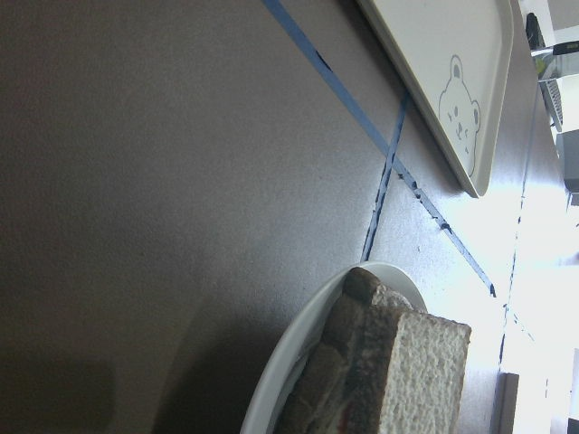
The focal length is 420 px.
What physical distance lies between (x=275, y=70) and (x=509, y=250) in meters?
0.50

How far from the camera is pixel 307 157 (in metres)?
0.24

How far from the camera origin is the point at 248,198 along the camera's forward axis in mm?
203

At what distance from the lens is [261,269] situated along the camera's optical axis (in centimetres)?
21.1

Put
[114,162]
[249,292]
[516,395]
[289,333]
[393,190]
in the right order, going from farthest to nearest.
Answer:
[516,395]
[393,190]
[249,292]
[289,333]
[114,162]

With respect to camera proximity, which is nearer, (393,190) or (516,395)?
(393,190)

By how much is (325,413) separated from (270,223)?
92 millimetres

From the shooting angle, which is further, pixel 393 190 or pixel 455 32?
pixel 455 32

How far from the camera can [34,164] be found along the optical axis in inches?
5.21

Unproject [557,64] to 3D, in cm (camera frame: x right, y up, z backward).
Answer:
(57.2, 33.1, -89.5)

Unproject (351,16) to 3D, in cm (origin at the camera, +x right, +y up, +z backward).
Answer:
(3.9, 12.9, -26.8)

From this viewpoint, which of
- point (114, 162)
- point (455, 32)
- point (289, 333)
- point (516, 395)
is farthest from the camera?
point (516, 395)

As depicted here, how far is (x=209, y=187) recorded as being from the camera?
185mm

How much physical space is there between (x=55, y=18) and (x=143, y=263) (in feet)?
0.29

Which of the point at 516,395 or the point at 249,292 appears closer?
the point at 249,292

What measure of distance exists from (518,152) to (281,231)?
53.0 cm

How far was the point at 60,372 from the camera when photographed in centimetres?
13.9

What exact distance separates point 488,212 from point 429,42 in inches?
9.28

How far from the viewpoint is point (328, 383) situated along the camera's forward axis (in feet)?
0.63

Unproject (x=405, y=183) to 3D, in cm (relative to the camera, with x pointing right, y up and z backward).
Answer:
(9.2, 2.9, -33.3)

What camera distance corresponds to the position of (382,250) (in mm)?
306

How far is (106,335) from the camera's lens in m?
0.15

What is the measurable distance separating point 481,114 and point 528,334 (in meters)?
0.43
